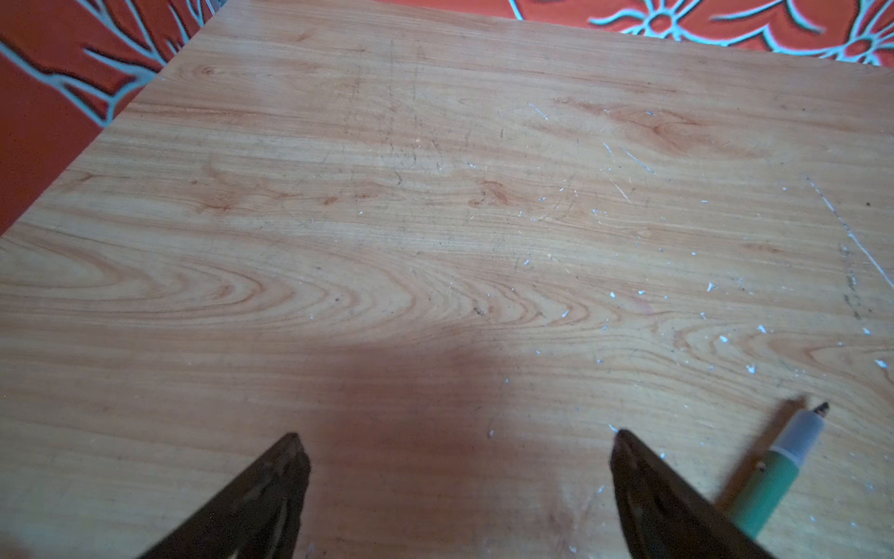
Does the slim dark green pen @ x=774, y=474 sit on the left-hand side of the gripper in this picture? No
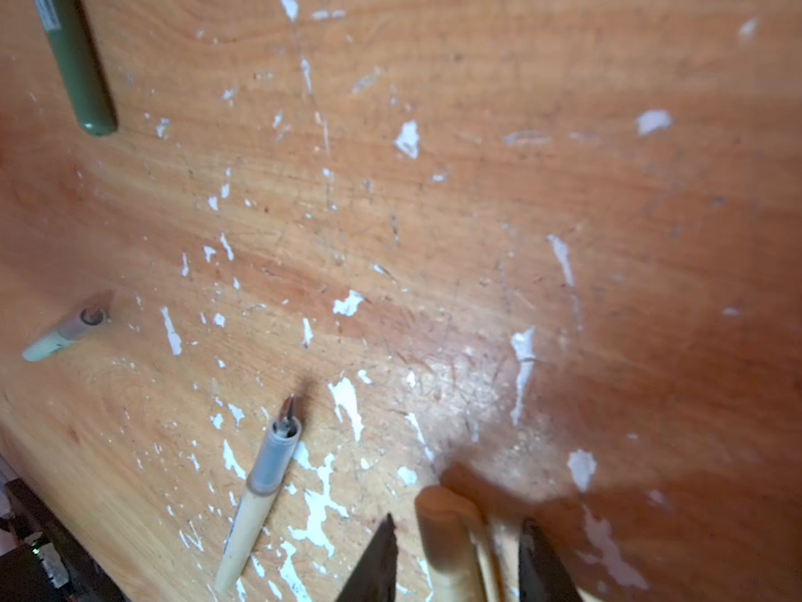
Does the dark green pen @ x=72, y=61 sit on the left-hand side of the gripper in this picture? Yes
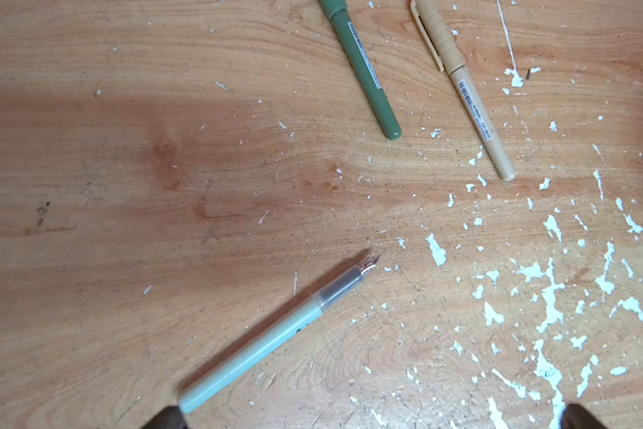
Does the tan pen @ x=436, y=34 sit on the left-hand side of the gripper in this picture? No
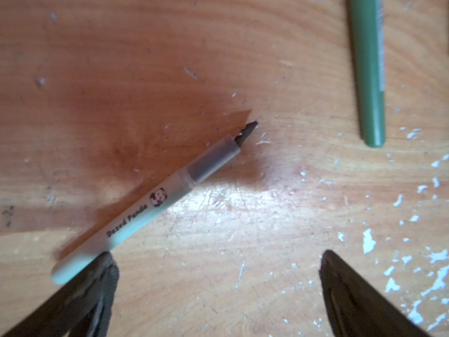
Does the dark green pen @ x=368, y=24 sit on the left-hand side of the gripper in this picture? No
